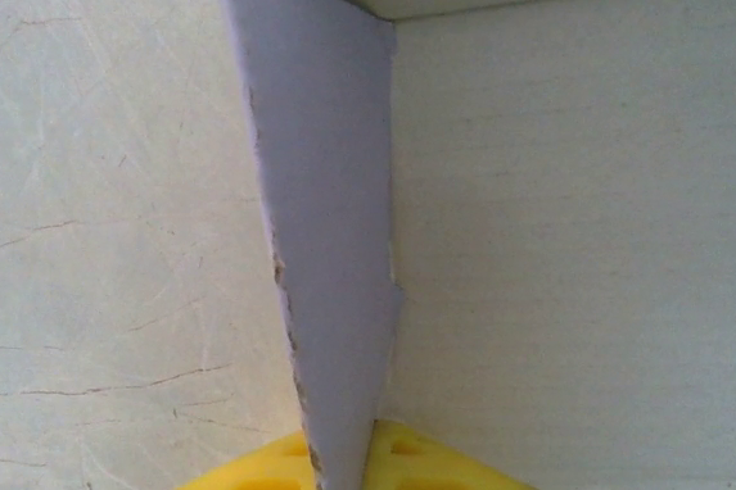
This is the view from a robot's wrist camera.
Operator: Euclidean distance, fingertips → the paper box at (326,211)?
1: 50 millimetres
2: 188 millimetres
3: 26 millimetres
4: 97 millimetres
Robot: 1
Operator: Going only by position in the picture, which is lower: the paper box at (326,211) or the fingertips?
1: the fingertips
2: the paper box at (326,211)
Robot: 1
